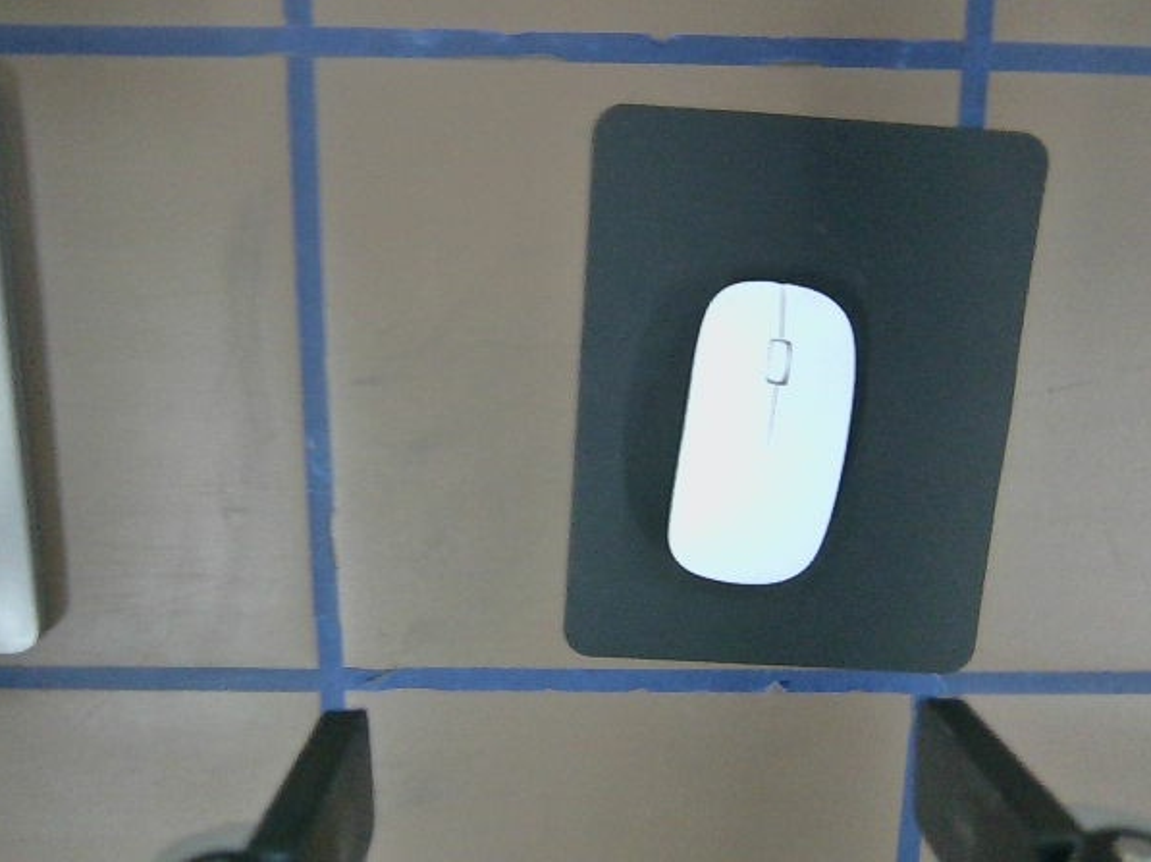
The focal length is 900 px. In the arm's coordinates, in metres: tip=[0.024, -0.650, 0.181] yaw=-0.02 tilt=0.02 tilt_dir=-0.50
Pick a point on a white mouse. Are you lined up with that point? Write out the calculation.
White mouse: at (770, 400)
Spot straight below the gripper: (593, 491)
Offset right in the picture ≈ 0.061 m
Offset up in the picture ≈ 0.036 m
Picture right, in the arm's axes = (cos(yaw), sin(yaw)) = (cos(-0.02), sin(-0.02)) = (1.000, -0.020)
Picture up, in the arm's axes = (-sin(yaw), cos(yaw)) = (0.020, 1.000)
Move = offset right × picture right + offset up × picture up = 0.061 × (1.000, -0.020) + 0.036 × (0.020, 1.000) = (0.062, 0.035) m
New position = tip + move = (0.024, -0.650) + (0.062, 0.035) = (0.086, -0.615) m
Length of the move = √(0.062² + 0.035²) = 0.071 m
Lined up (within 0.02 m)? 0.071 ≥ 0.02, so no
